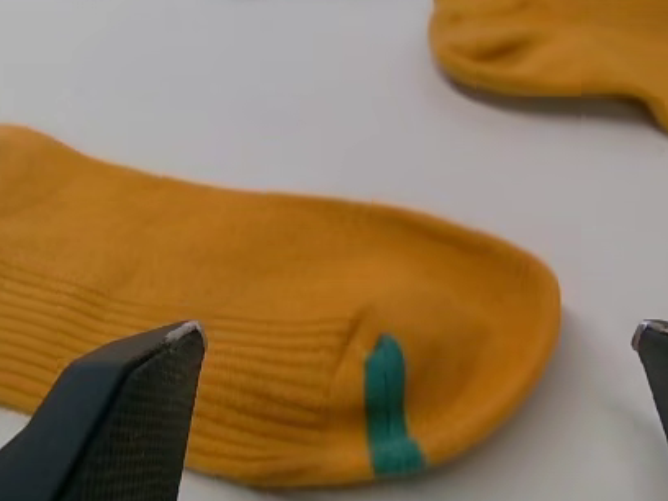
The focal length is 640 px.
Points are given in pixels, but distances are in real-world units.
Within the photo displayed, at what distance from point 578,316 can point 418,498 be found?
0.053 metres

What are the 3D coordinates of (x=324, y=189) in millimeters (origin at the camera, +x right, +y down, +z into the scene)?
(-2, -16, 170)

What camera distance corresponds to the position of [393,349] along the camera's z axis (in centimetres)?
13.1

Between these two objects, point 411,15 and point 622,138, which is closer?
point 622,138

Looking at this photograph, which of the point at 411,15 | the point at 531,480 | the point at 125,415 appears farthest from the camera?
the point at 411,15

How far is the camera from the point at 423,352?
13.1 centimetres

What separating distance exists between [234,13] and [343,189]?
4.15 inches

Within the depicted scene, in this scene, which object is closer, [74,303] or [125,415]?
[125,415]

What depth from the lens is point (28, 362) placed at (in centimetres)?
14.3

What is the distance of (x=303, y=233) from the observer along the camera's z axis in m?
0.160

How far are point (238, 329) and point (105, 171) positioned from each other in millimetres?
76

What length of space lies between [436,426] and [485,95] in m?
0.109

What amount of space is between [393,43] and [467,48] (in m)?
0.030

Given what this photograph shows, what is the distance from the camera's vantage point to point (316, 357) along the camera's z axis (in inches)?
5.22

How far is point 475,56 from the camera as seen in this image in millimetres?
194

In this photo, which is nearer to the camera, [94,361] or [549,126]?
[94,361]

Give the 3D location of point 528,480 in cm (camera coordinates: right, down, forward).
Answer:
(3.6, 4.3, 11.5)

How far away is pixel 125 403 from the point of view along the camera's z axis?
0.072 meters

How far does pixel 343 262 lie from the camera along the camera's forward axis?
0.501 ft

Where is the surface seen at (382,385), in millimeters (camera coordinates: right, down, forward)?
(10, 27, 127)

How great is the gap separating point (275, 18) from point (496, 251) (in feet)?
0.438

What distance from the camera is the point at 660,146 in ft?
0.557

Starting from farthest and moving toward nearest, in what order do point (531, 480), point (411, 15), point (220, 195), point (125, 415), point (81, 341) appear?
point (411, 15)
point (220, 195)
point (81, 341)
point (531, 480)
point (125, 415)
